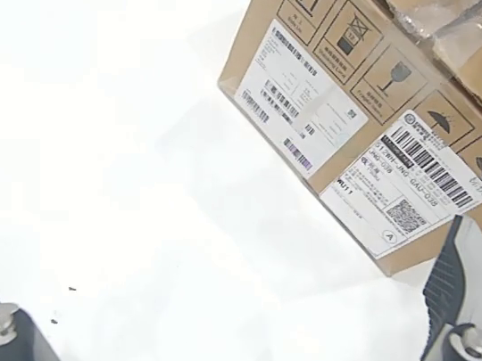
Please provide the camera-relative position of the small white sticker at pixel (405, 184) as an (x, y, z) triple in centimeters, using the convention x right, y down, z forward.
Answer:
11.6, -1.4, 30.4
